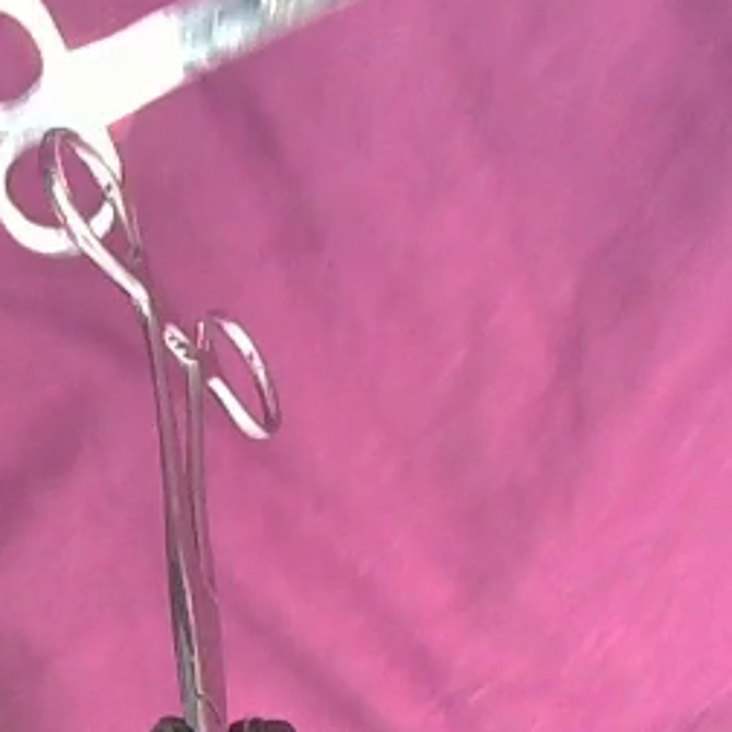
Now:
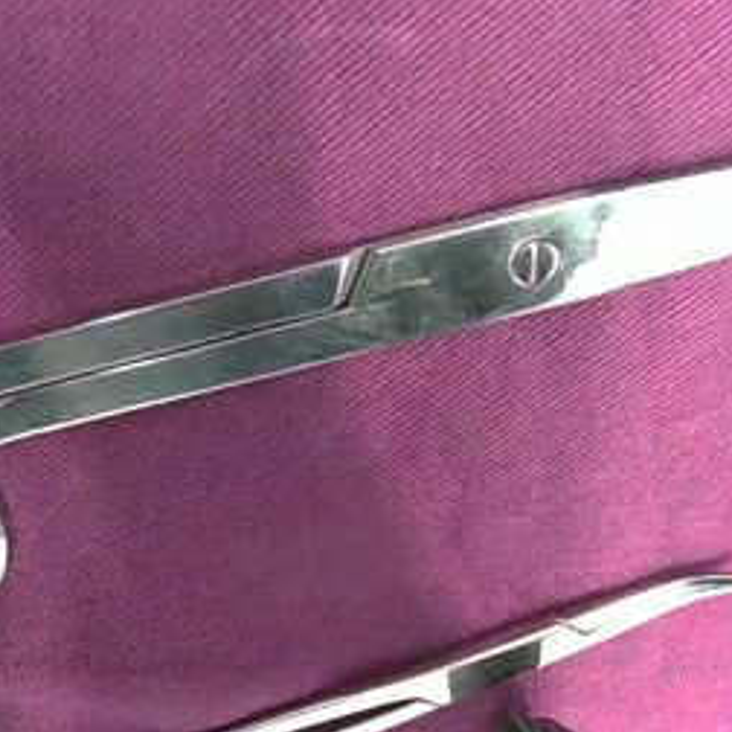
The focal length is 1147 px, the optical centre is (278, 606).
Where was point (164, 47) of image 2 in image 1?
out of view
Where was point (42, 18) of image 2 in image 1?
out of view
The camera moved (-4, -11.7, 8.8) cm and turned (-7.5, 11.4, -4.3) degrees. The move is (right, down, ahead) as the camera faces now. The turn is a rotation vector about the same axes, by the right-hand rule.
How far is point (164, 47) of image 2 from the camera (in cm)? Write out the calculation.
Same point in image 1: out of view, so can't triangulate
Estimated depth ≈ 9.6 cm
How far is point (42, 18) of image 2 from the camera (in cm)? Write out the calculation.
Same point in image 1: out of view, so can't triangulate
Estimated depth ≈ 9.4 cm
